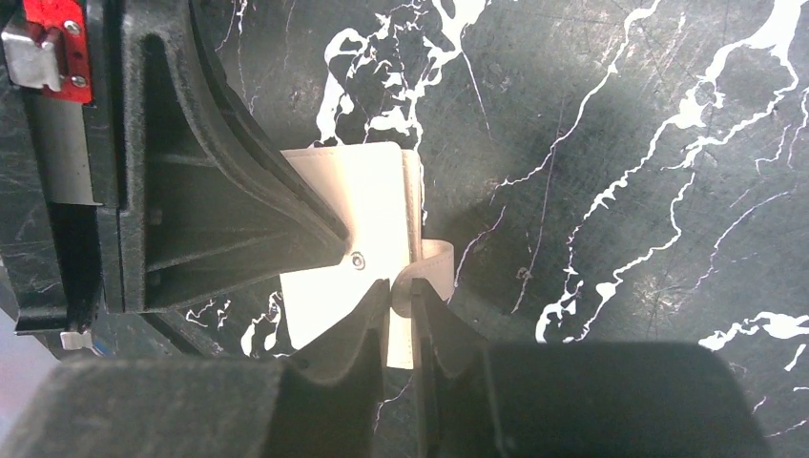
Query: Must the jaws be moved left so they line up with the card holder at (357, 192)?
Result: Yes
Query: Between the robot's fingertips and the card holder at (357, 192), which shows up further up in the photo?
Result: The card holder at (357, 192) is further up in the photo.
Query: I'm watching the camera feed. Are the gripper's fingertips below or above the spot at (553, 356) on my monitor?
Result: The gripper's fingertips appear above the spot at (553, 356) in the camera image.
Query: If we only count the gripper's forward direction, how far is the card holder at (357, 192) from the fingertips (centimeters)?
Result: 4.6 centimeters in the pointing direction.
